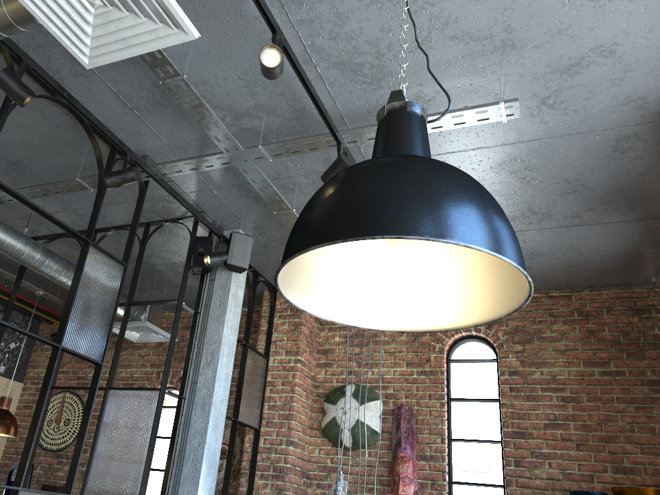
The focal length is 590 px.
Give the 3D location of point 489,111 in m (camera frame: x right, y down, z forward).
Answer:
(0.72, -0.62, 2.74)

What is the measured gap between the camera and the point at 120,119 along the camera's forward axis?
3.17m

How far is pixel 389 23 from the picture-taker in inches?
97.4

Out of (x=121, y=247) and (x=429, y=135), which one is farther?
(x=121, y=247)

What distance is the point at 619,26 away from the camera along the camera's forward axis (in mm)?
2440

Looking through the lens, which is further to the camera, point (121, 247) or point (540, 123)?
point (121, 247)

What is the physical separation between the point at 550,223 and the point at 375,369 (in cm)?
196

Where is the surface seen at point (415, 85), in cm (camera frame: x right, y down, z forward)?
(40, -77, 281)

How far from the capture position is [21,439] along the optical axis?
19.8ft

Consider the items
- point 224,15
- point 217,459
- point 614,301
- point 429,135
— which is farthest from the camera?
point 614,301

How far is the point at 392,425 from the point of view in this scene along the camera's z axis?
15.8ft

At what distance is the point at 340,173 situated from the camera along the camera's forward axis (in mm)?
1233

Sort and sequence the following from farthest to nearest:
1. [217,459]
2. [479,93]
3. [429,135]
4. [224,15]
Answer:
[217,459]
[429,135]
[479,93]
[224,15]

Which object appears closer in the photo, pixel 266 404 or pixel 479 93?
pixel 479 93

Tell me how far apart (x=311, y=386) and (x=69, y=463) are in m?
2.68

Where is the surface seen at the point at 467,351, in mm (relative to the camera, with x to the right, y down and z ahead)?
(1131, 857, 5014)

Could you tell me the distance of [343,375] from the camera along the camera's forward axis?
5148 millimetres

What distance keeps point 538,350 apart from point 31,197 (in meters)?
3.88

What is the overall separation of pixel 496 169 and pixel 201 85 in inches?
67.0

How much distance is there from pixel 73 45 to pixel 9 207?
8.74ft

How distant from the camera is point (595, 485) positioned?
4.20 metres

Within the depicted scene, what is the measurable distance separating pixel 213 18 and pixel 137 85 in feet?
2.15

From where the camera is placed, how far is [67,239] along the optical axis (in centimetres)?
468
